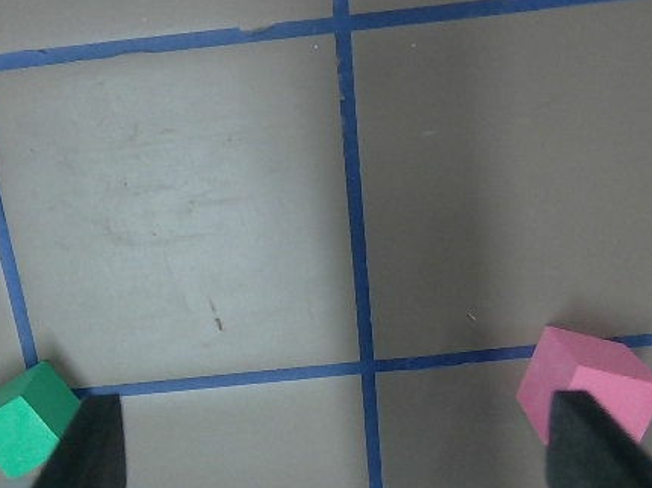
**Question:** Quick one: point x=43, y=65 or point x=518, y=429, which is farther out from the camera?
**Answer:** point x=518, y=429

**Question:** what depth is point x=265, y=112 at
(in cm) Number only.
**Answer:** 45.4

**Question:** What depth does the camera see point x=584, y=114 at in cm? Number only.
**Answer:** 46.5

